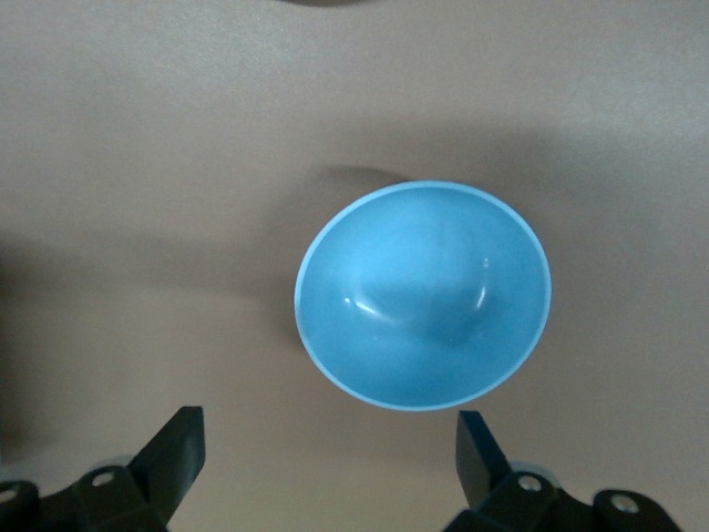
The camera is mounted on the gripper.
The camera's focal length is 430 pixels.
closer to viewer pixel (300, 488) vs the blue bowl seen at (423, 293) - The blue bowl seen at (423, 293).
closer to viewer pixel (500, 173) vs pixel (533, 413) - Pixel (500, 173).
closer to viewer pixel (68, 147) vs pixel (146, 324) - Pixel (68, 147).
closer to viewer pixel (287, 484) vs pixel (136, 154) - Pixel (136, 154).
